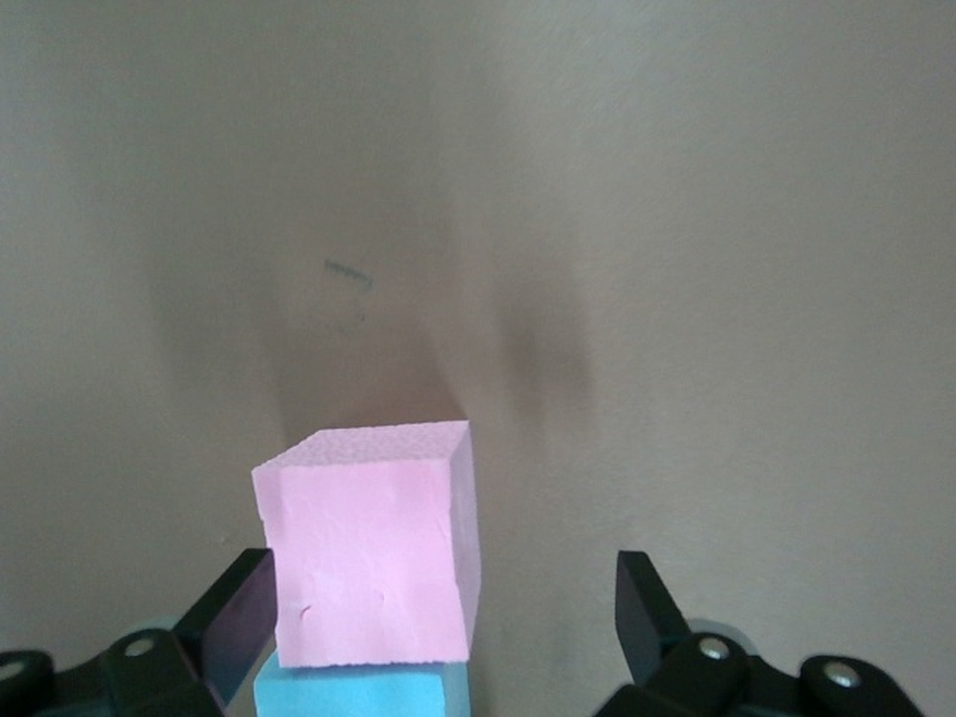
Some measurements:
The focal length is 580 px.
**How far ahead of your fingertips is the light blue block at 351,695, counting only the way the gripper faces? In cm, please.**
~0.8 centimeters

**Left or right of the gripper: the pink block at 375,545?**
left

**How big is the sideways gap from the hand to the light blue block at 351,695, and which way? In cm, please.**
left by 3.0 centimeters

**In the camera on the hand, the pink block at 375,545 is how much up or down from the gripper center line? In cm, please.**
up by 1.0 centimeters

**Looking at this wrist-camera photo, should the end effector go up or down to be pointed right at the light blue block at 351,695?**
down

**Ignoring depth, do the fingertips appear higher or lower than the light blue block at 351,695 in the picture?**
higher

